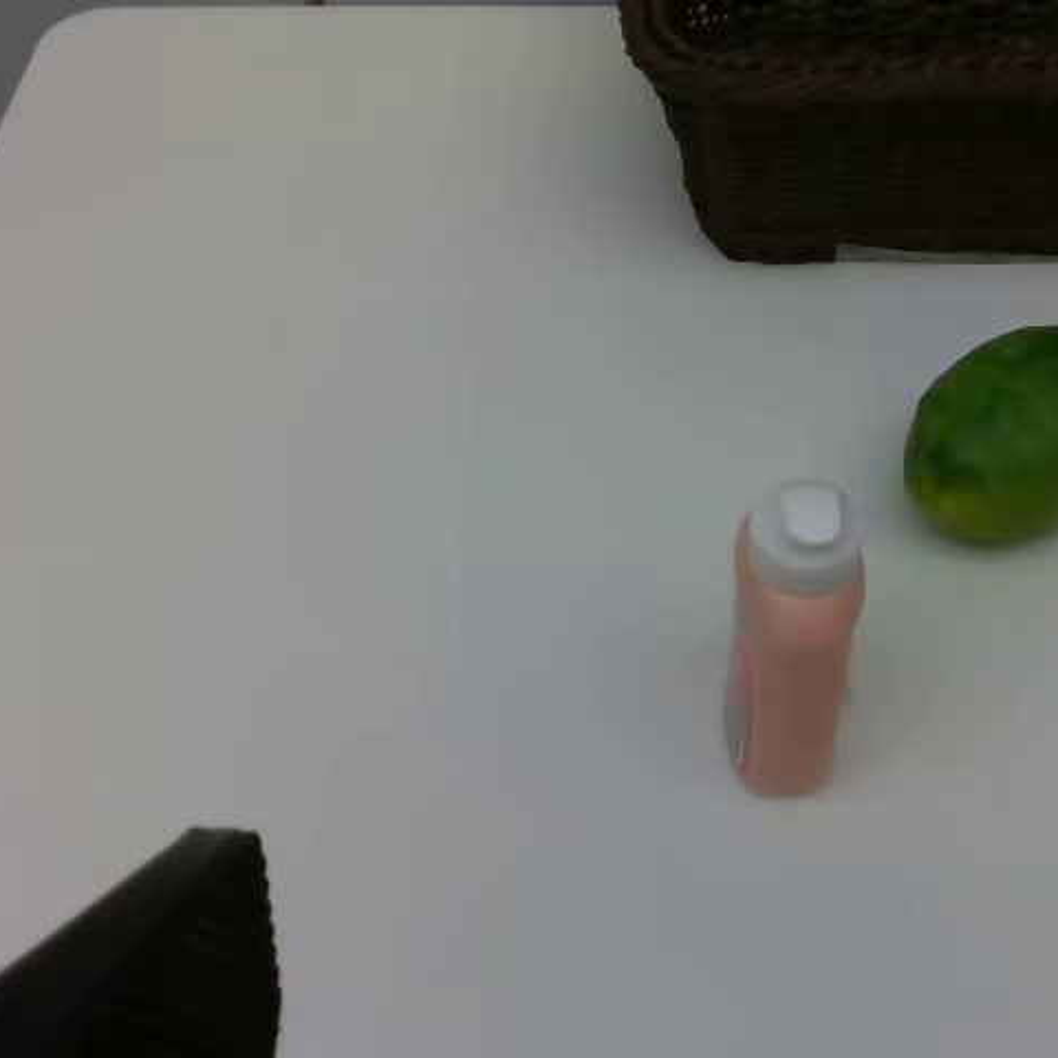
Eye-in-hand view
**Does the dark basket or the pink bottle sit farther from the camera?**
dark basket

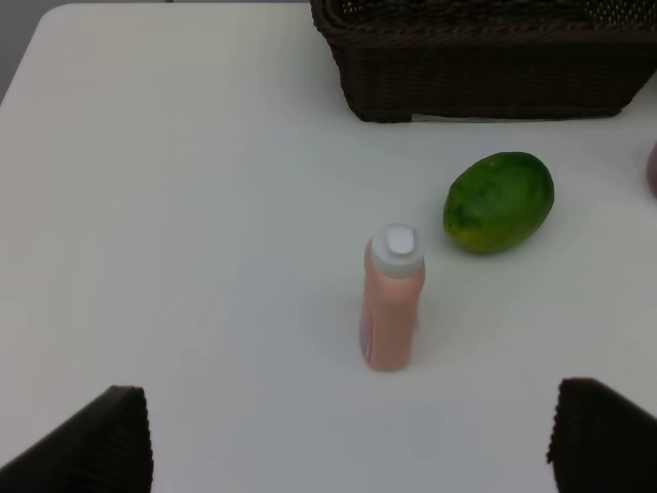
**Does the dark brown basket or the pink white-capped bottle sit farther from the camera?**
dark brown basket

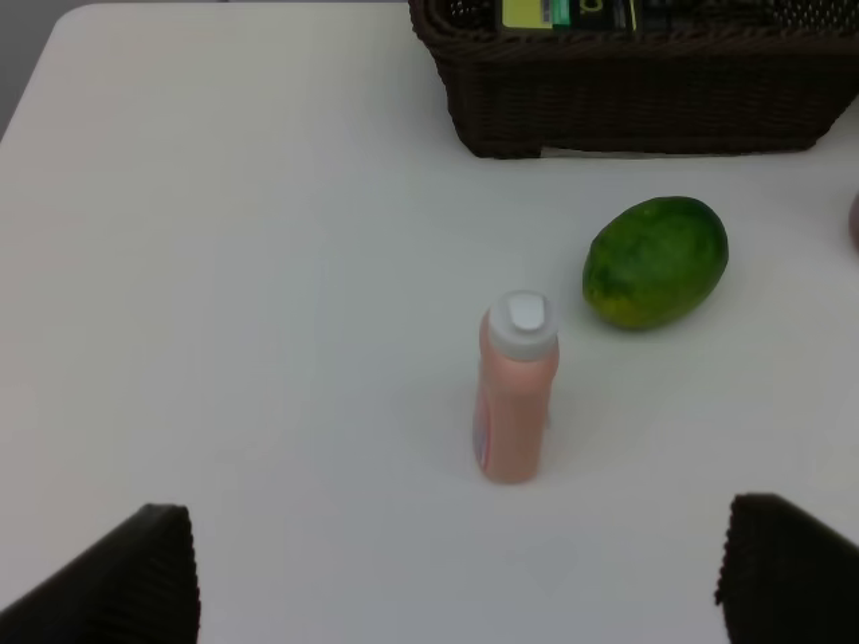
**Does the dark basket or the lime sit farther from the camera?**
dark basket

